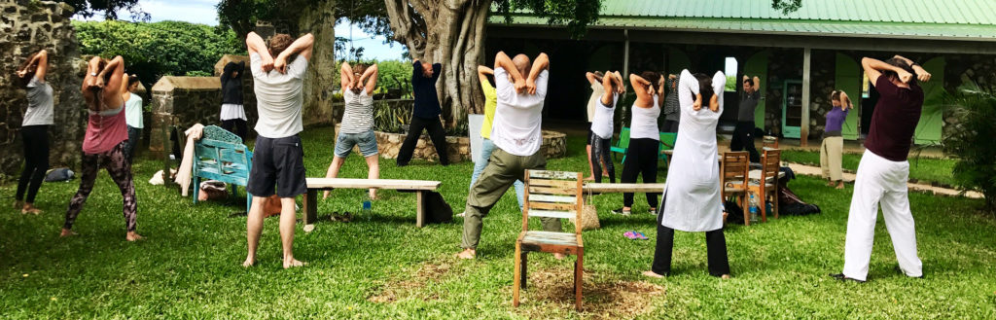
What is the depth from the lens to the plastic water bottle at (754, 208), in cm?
913.3
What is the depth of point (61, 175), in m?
10.76
